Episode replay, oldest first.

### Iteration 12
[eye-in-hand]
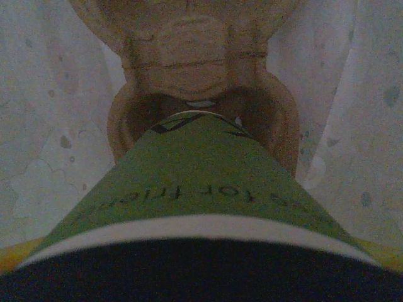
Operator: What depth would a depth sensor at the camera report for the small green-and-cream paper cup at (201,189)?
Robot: approximately 5.8 cm
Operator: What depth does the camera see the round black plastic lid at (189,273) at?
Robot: approximately 4.2 cm
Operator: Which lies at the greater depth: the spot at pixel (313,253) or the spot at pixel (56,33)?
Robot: the spot at pixel (56,33)

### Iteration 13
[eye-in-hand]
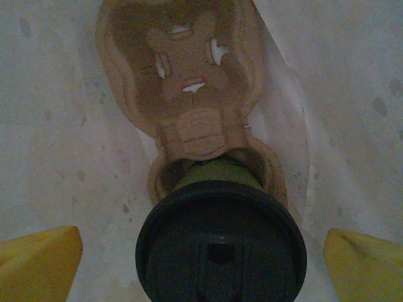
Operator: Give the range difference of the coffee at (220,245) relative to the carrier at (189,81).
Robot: approximately -10.2 cm
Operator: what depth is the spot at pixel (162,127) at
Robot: approximately 18.9 cm

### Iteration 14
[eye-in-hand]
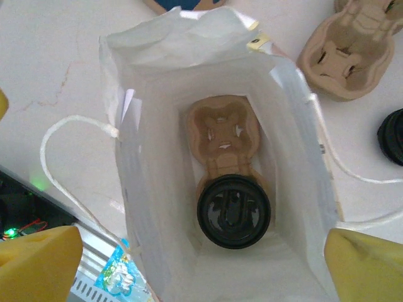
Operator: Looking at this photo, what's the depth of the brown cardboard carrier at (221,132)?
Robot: approximately 41.8 cm
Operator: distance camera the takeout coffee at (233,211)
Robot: approximately 28.7 cm

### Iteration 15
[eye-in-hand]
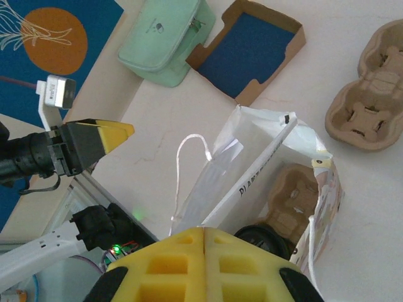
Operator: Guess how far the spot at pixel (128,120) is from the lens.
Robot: approximately 77.1 cm

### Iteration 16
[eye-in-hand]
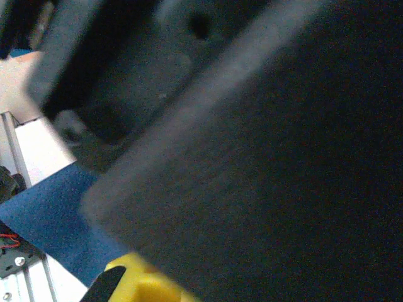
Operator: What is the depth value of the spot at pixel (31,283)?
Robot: approximately 40.0 cm
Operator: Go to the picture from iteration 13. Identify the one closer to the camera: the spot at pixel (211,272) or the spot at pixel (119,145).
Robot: the spot at pixel (211,272)
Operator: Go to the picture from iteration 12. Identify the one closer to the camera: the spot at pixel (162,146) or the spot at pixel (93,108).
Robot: the spot at pixel (162,146)
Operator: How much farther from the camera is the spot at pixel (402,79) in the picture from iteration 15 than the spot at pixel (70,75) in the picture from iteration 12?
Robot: 21.1 cm
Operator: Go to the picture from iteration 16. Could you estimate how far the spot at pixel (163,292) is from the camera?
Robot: approximately 6.1 cm
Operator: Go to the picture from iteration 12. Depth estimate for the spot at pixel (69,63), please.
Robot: approximately 16.3 cm
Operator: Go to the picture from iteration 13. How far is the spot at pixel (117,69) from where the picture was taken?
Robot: approximately 18.2 cm
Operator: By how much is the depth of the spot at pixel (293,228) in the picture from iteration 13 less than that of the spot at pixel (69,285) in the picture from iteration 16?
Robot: 28.1 cm
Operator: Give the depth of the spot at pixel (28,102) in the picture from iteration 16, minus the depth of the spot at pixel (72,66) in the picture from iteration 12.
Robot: 47.7 cm
